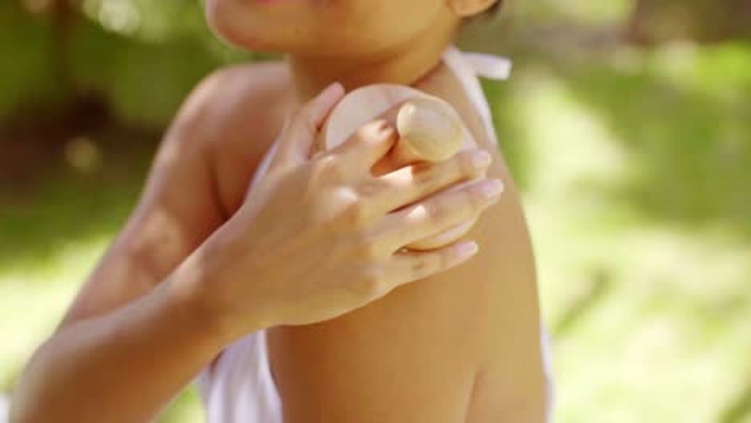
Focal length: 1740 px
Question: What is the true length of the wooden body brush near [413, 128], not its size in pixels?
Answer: 9.0cm.

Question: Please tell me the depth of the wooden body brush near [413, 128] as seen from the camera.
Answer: 88.2cm.

